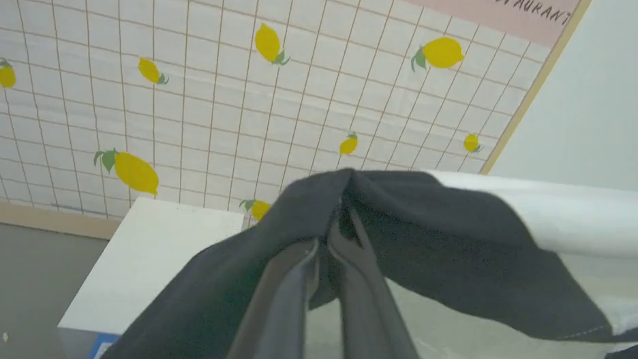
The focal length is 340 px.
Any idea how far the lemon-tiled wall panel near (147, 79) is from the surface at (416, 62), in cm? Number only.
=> 44.8
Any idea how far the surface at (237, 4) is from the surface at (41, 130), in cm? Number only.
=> 42.7
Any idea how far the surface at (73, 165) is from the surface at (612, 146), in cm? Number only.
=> 129.9
